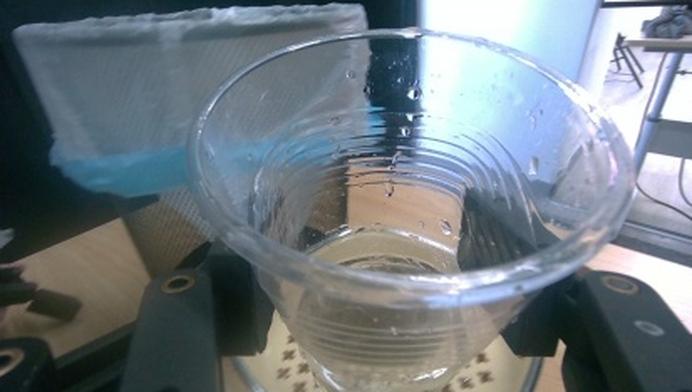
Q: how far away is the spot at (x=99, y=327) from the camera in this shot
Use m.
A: Around 0.357 m.
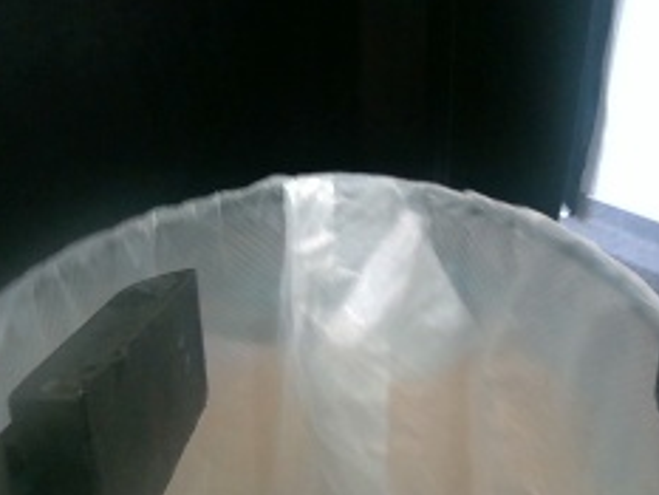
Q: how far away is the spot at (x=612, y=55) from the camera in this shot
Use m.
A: Around 1.502 m.
